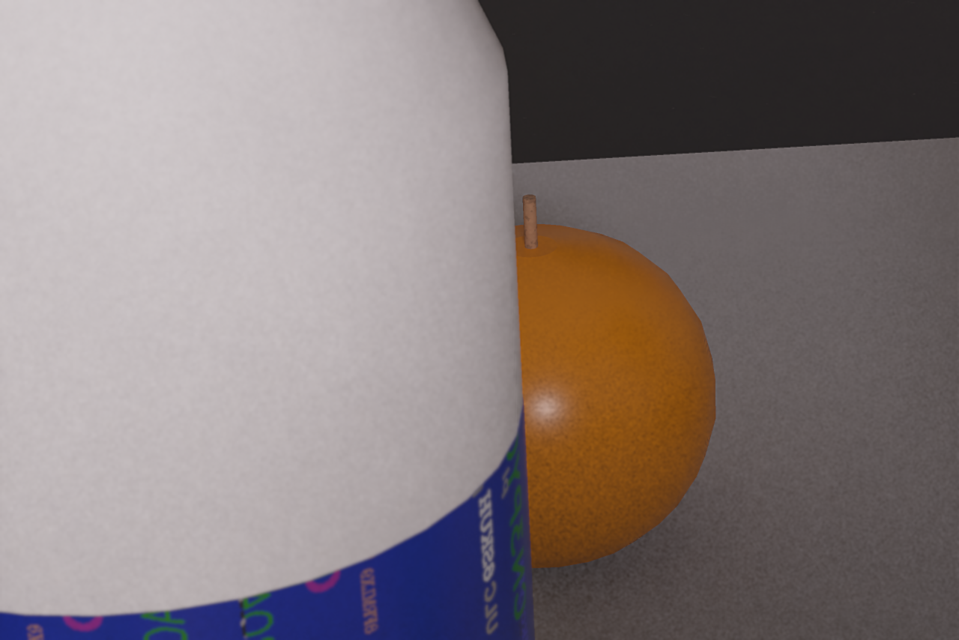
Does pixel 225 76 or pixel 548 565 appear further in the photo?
pixel 548 565

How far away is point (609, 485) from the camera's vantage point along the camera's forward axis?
0.508m

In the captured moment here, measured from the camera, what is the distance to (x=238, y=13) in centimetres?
23.5

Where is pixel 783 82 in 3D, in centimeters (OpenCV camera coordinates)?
(29.4, -22.9, 266.5)

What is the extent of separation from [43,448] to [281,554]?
0.024 metres

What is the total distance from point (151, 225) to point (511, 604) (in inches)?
2.59

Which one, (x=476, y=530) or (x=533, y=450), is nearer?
(x=476, y=530)

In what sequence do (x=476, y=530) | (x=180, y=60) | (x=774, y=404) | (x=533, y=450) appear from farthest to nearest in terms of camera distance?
(x=774, y=404), (x=533, y=450), (x=476, y=530), (x=180, y=60)

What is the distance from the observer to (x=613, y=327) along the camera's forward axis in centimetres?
50.8

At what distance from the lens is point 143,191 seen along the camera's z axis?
0.232m

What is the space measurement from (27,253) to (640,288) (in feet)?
0.961

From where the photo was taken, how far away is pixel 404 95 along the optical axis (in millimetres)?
245

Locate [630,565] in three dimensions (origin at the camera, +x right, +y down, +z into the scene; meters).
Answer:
(0.030, 0.048, 0.539)

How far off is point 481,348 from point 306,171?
32 mm

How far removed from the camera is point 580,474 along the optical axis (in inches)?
19.92

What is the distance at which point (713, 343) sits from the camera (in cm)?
62.3

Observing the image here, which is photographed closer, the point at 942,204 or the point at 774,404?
the point at 774,404

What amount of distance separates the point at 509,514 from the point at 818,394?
0.332 m

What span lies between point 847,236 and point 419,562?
425mm

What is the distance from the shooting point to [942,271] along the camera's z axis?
0.651 m

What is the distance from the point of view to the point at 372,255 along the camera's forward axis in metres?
0.243

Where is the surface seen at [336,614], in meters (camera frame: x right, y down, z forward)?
(-0.013, 0.027, 0.255)

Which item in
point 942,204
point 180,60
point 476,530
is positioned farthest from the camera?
point 942,204
